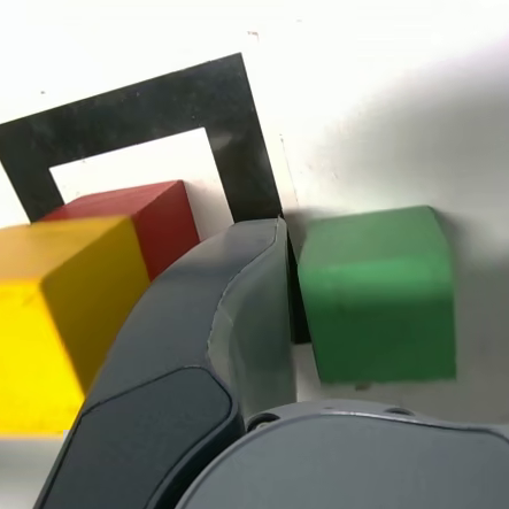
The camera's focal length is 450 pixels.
False or true: from the camera, it is false that the yellow cube at [22, 310] is right of the green cube at [377, 269]?
True.

If every pixel's x is replaced by image width minus x, does the green cube at [377, 269] then sit to the left or right of the yellow cube at [22, 310]?
Left.

In top-left-origin pixel coordinates, is the y of the yellow cube at [22, 310] minus the y of the red cube at [157, 207] negative or positive?
Positive.

To stretch a string straight from the camera to one object, which needs the longer string, the yellow cube at [22, 310] or the red cube at [157, 207]?
The red cube.

To get the red cube at [157, 207] out of the picture by the shortest sideways route, do I slide it left or right?
Left.

